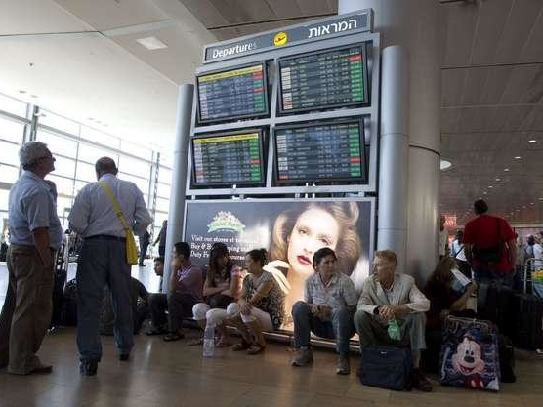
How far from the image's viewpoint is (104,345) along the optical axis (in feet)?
14.6

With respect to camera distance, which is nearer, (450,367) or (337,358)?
(450,367)

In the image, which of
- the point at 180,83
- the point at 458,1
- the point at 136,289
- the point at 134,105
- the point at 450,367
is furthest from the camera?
the point at 134,105

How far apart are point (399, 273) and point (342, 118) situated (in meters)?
1.74

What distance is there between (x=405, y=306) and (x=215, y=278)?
216cm

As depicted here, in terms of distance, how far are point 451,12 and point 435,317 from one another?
16.9 ft

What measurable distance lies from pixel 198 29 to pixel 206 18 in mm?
443

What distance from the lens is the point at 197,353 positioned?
14.2 feet

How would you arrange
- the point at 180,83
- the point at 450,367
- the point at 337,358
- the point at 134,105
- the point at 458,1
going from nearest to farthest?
1. the point at 450,367
2. the point at 337,358
3. the point at 458,1
4. the point at 180,83
5. the point at 134,105

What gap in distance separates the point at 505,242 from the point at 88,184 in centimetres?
475

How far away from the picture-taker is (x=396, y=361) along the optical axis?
3468mm

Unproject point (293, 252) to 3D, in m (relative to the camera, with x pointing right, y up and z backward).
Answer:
(0.23, -0.51, -4.88)

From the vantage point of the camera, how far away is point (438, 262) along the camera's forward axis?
4.50m

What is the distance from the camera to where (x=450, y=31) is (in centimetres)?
782

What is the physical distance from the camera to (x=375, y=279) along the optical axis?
153 inches

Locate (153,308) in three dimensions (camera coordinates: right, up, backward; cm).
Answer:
(-131, -118, -516)

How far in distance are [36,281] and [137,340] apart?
65.8 inches

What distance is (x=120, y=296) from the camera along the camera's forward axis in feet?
12.2

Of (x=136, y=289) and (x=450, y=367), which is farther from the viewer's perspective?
(x=136, y=289)

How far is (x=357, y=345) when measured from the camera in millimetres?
4376

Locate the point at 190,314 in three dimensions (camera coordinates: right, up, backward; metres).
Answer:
(-0.89, -1.22, -5.09)

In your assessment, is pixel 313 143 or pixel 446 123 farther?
pixel 446 123

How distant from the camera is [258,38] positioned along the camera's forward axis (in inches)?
214
